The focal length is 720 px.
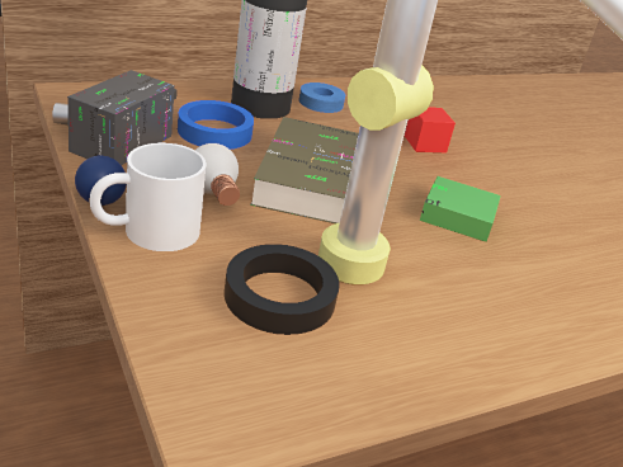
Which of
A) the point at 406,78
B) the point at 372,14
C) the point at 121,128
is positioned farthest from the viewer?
the point at 372,14

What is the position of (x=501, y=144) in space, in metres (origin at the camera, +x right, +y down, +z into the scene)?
(0.290, -0.136, 1.081)

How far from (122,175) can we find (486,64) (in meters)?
1.242

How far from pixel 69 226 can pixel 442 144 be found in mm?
840

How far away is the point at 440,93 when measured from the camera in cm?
121.9

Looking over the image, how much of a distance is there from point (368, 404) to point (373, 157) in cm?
22.1

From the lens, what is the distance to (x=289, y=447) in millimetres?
542

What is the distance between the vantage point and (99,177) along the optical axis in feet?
2.418

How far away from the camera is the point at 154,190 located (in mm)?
682

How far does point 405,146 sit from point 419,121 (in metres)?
0.044

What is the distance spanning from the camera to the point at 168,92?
0.880 meters

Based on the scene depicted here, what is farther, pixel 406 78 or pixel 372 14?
pixel 372 14

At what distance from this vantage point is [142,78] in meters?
0.890

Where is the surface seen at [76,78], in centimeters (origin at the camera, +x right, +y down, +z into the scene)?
(-43.0, -28.5, 131.5)

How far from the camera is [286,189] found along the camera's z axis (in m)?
0.804

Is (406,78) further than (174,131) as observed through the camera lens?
No

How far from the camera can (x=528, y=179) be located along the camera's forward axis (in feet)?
3.256

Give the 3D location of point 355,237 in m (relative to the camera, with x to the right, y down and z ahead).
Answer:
(0.044, 0.004, 0.707)

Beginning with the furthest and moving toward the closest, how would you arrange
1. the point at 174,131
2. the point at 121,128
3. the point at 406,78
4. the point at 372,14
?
1. the point at 372,14
2. the point at 174,131
3. the point at 121,128
4. the point at 406,78

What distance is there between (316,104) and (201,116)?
0.601 ft

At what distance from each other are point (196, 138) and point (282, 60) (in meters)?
0.170

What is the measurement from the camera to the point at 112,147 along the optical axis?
82.1cm
